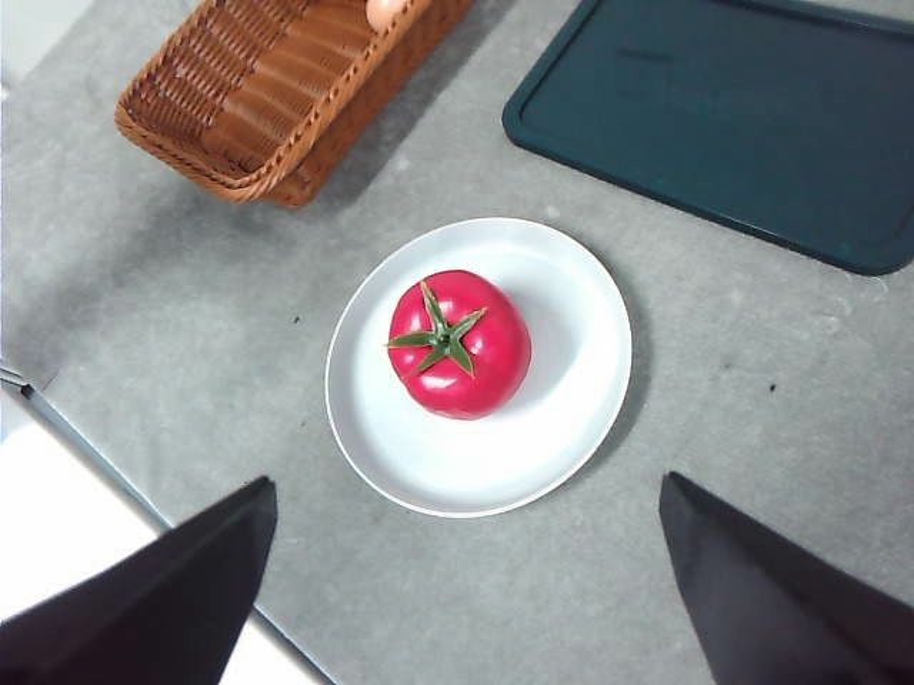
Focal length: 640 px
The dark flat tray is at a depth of 39.8 cm.
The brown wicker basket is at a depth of 53.6 cm.
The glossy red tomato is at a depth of 32.4 cm.
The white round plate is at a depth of 36.3 cm.
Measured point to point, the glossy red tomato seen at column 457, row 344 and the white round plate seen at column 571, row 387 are 7.9 cm apart.
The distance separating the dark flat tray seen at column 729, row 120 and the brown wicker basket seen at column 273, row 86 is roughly 35.8 cm.
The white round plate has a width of 18.5 cm.
